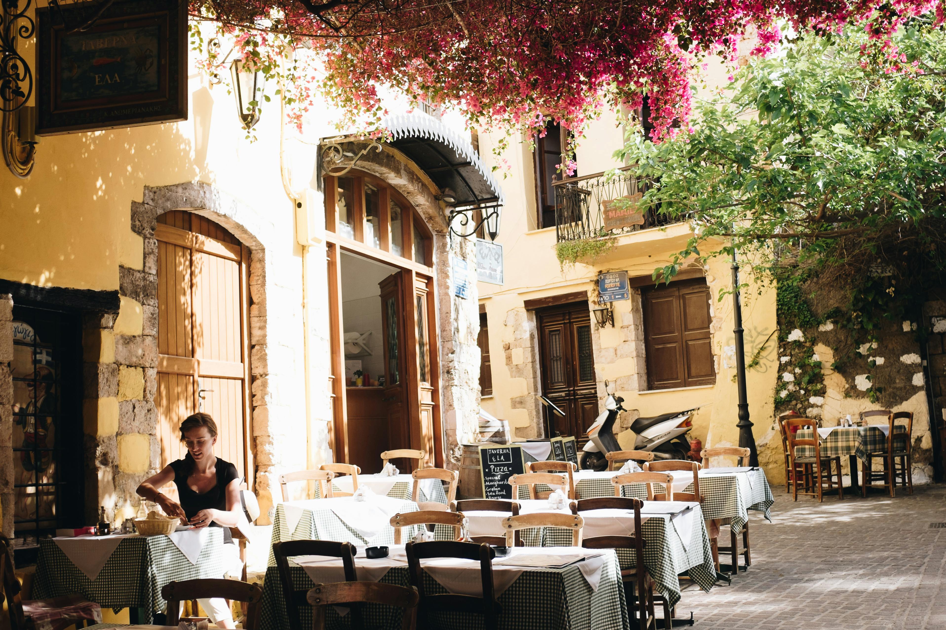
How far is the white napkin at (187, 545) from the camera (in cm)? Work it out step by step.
Edges: (168, 535), (207, 535)
Real span ≈ 20.3 cm
Span in the image = 207 - 168 = 39 px
Focal length ≈ 880 px
Depth = focal length * real span / span in the image = 880 * 20.3 / 39 = 458.1 cm
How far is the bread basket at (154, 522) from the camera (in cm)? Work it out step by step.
Edges: (133, 522), (179, 522)
Real span ≈ 23.3 cm
Span in the image = 179 - 133 = 46 px
Depth = focal length * real span / span in the image = 880 * 23.3 / 46 = 445.7 cm
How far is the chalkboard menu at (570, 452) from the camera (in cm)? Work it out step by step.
Edges: (573, 436), (578, 468)
Real span ≈ 39.4 cm
Span in the image = sqrt((578 - 573)^2 + (468 - 436)^2) = 32 px
Depth = focal length * real span / span in the image = 880 * 39.4 / 32 = 1083.5 cm
